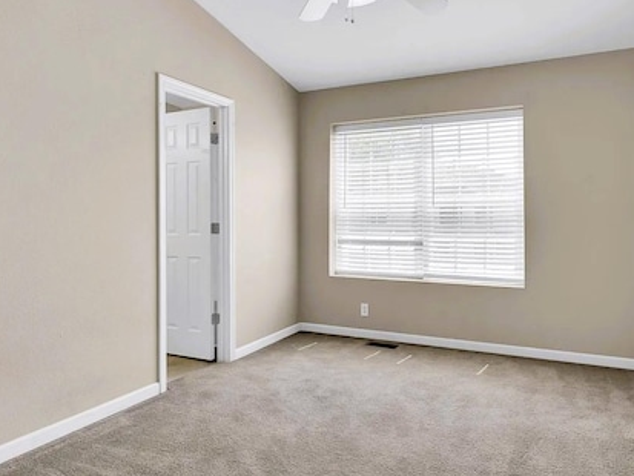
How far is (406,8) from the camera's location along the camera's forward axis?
3484 mm

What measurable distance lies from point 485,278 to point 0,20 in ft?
12.4

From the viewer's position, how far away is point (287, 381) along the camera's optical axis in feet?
12.4

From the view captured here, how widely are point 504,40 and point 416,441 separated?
298 cm

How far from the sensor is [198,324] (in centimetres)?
441

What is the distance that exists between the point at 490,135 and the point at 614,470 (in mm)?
2830

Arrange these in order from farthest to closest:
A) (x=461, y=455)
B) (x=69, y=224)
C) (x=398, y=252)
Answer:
(x=398, y=252), (x=69, y=224), (x=461, y=455)

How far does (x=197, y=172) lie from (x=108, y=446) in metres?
2.25

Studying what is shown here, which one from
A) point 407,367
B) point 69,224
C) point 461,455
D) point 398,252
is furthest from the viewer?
point 398,252

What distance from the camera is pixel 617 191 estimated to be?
12.0ft

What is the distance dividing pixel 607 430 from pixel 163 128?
340cm

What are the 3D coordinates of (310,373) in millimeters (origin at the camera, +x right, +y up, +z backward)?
(-31, -1047, -3929)

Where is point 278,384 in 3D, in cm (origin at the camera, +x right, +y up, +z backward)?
(-26, -106, -372)

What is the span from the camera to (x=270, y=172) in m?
4.79

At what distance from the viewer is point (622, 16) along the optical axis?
3.23 m

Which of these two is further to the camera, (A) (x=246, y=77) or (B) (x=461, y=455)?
(A) (x=246, y=77)

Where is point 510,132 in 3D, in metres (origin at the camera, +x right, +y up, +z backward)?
(1.68, 0.92, -4.14)

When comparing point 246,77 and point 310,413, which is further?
point 246,77

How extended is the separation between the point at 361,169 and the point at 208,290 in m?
1.87

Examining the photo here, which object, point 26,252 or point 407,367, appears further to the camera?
point 407,367

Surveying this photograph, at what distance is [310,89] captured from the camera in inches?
200

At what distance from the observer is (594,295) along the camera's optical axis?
3800mm

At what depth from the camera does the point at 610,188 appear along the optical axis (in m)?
3.70
